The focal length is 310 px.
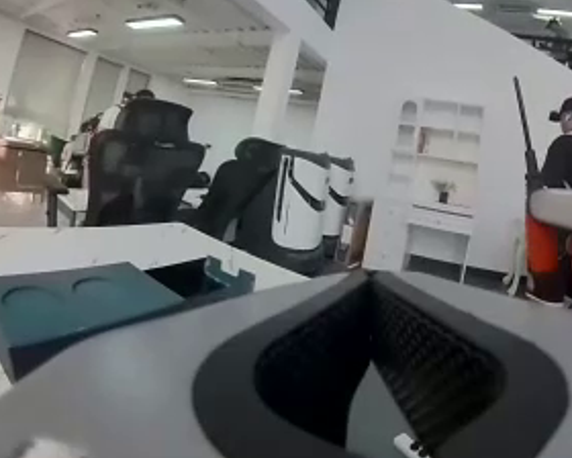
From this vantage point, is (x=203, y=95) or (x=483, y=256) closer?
(x=483, y=256)

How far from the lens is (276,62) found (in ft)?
10.049

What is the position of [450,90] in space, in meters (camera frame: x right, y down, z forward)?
(1.835, -1.489, 2.881)

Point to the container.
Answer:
(92, 309)

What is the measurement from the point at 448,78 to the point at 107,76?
6.249 meters

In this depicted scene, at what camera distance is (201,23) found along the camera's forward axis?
3831 mm

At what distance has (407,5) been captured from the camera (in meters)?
2.985

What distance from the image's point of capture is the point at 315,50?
3.420 metres

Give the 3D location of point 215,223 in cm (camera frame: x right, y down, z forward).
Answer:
(-40.2, -2.1, 185.4)

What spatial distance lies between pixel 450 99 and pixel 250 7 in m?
2.417

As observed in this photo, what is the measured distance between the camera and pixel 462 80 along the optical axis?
9.167ft

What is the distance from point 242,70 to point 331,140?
2.887 metres

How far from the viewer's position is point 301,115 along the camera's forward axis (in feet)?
18.223

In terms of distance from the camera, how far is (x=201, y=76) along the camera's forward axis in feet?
18.348

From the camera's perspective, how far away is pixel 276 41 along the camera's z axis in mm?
3044

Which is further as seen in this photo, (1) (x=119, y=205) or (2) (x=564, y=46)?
(2) (x=564, y=46)

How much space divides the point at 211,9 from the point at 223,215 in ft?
9.863

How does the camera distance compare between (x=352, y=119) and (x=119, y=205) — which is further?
(x=352, y=119)
